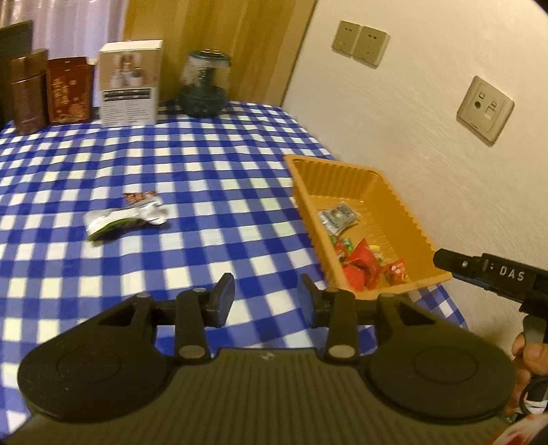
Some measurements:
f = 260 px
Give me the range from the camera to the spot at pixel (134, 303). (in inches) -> Around 3.2 inches.
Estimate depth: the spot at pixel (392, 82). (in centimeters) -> 42.5 centimeters, roughly.
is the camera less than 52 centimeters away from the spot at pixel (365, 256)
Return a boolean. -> True
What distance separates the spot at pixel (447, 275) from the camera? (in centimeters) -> 29.9 centimeters from the camera.
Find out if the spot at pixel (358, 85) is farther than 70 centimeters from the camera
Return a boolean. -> False
